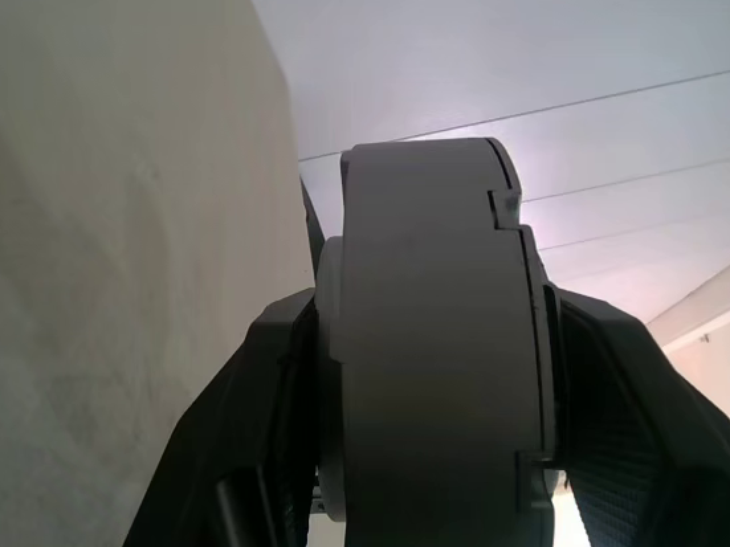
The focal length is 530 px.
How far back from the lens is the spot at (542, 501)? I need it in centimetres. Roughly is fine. 7 cm.
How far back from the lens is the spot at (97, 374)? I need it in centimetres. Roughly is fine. 18 cm.
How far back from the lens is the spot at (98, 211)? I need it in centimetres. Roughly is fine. 20 cm.
